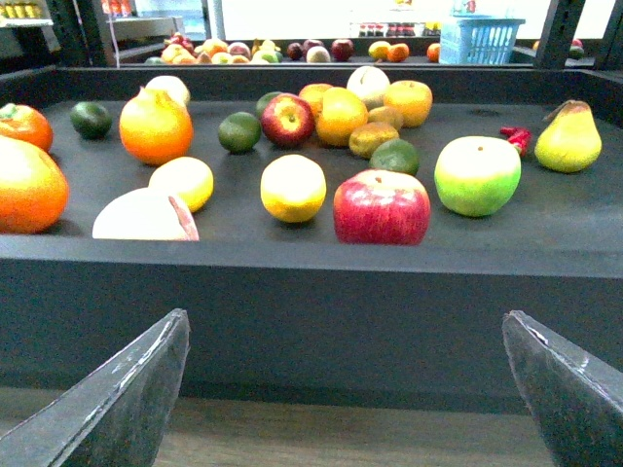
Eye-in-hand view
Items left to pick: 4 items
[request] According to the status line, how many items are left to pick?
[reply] There are 4 items left to pick.
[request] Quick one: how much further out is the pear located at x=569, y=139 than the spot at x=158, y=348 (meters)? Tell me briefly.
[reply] Roughly 0.416 m farther from the camera.
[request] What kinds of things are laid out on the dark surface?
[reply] Assorted fruits and vegetables, possibly artificial
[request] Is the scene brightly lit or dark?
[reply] Brightly lit
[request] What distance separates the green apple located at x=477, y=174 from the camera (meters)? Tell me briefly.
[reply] 0.381 m from the camera.
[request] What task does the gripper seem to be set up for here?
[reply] It seems to be set up for picking fruit and vegetables from a dark display surface.
